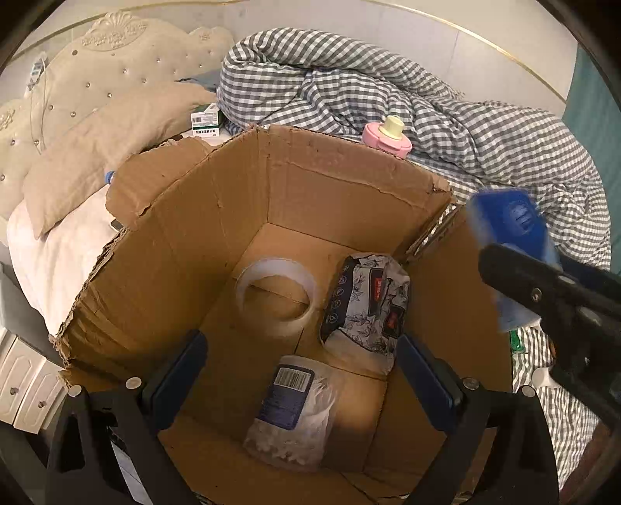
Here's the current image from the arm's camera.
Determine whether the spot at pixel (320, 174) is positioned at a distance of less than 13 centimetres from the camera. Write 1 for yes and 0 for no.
0
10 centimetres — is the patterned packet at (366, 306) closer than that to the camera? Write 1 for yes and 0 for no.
0
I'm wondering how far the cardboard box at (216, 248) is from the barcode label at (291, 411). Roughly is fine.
17 centimetres
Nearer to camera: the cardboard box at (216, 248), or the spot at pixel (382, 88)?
the cardboard box at (216, 248)
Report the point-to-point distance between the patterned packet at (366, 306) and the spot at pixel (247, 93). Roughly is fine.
44 centimetres
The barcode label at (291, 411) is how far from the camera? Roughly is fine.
15 centimetres
